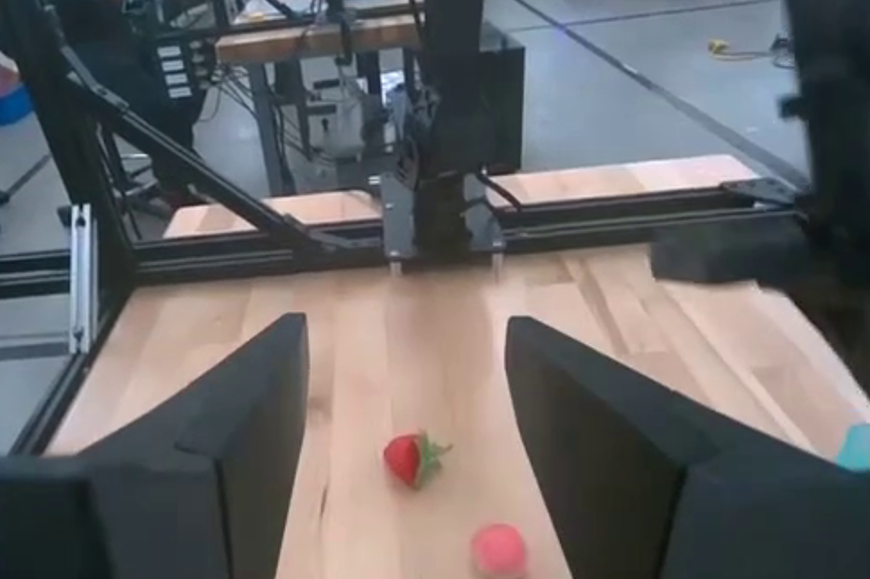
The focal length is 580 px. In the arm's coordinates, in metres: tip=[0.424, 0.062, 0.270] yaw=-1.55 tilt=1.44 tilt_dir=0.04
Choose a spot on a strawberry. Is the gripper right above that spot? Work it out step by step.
Strawberry: at (411, 452)
Spot straight below the gripper: below the image
Offset right in the image ~ 0.001 m
Offset up in the image ~ 0.200 m
Image right, in the arm's axes = (cos(yaw), sin(yaw)) = (cos(-1.55), sin(-1.55)) = (0.021, -1.000)
Image up, in the arm's axes = (-sin(yaw), cos(yaw)) = (1.000, 0.021)
Move = offset right * image right + offset up * image up = 0.001 * (0.021, -1.000) + 0.200 * (1.000, 0.021) = (0.200, 0.003) m
New position = tip + move = (0.424, 0.062) + (0.200, 0.003) = (0.624, 0.065) m
Length of the move = sqrt(0.200**2 + 0.003**2) = 0.200 m
Lined up (within 0.02 m)? 0.200 >= 0.02, so no
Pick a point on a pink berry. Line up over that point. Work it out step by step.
Pink berry: at (499, 545)
Spot straight below the gripper: below the image
Offset right in the image ~ 0.046 m
Offset up in the image ~ 0.130 m
Image right, in the arm's axes = (cos(yaw), sin(yaw)) = (cos(-1.55), sin(-1.55)) = (0.021, -1.000)
Image up, in the arm's axes = (-sin(yaw), cos(yaw)) = (1.000, 0.021)
Move = offset right * image right + offset up * image up = 0.046 * (0.021, -1.000) + 0.130 * (1.000, 0.021) = (0.131, -0.043) m
New position = tip + move = (0.424, 0.062) + (0.131, -0.043) = (0.555, 0.019) m
Length of the move = sqrt(0.131**2 + (-0.043)**2) = 0.138 m
Lined up to begin with (within 0.02 m)? 0.138 >= 0.02, so no
